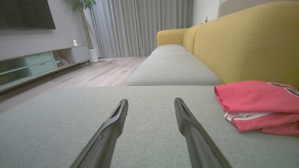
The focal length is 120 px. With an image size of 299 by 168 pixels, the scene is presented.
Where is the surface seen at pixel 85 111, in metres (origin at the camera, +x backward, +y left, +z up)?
(-0.320, 0.178, -0.051)

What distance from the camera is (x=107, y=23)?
357.5 centimetres

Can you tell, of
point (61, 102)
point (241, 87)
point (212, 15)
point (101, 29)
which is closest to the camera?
point (241, 87)

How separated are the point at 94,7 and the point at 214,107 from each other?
14.780 feet

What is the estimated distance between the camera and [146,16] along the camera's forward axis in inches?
132.07

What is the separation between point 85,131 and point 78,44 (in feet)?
11.701

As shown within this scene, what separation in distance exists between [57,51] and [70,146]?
10.024ft

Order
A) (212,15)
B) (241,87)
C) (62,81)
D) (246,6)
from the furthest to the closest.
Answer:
(62,81) > (212,15) > (246,6) > (241,87)

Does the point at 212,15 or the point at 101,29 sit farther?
the point at 101,29

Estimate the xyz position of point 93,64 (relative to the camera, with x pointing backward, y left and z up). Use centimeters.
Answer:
(-313.0, 152.7, 80.0)

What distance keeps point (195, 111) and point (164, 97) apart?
0.362 ft

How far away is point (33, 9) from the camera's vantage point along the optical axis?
6.129 feet

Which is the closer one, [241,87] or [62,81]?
[241,87]

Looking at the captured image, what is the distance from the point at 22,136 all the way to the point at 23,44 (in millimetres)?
2599

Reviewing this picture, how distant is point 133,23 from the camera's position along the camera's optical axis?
347.7cm

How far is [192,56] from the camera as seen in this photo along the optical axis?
110.2cm

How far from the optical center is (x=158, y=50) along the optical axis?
65.38 inches

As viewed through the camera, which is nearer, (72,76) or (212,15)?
(212,15)

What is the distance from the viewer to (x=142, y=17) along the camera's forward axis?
337.2 centimetres

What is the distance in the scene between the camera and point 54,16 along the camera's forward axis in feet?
7.695

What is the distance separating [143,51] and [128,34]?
70.3 cm

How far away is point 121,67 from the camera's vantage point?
2538mm

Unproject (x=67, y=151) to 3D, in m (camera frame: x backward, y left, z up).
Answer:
(-0.215, 0.156, -0.110)
